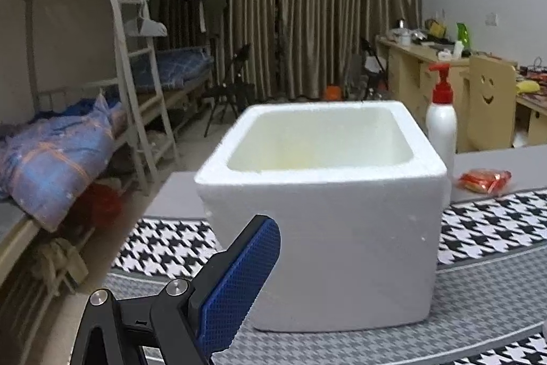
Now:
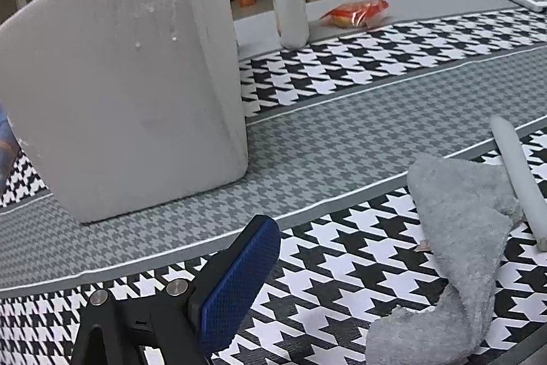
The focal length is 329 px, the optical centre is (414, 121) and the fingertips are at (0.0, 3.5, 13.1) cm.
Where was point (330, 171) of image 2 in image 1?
[490, 320]
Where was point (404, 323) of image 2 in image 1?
out of view
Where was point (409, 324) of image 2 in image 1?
out of view
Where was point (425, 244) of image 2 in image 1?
out of view
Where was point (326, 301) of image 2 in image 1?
out of view
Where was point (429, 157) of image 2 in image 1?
out of view
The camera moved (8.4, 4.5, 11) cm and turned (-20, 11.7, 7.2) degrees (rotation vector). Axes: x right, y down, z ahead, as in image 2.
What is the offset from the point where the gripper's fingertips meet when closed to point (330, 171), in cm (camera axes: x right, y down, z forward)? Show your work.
Same point in image 1: (490, 320)
Lens distortion: too large to triangulate
Depth ≈ 21.1 cm
Right of the camera ≈ -5.6 cm
Down from the camera ≈ 3.3 cm
Offset = (right, down, depth) − fingertips = (-5.6, 3.3, 21.1) − (0.0, 3.5, 13.1) = (-5.6, -0.2, 8.0) cm
Between the fingers? no
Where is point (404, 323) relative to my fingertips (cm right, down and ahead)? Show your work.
Same point in image 1: out of view, so can't triangulate
Depth ≈ 11.6 cm
Right of the camera ≈ -0.4 cm
Down from the camera ≈ 8.2 cm
Offset = (right, down, depth) − fingertips = (-0.4, 8.2, 11.6) − (0.0, 3.5, 13.1) = (-0.4, 4.7, -1.5) cm
Between the fingers? no
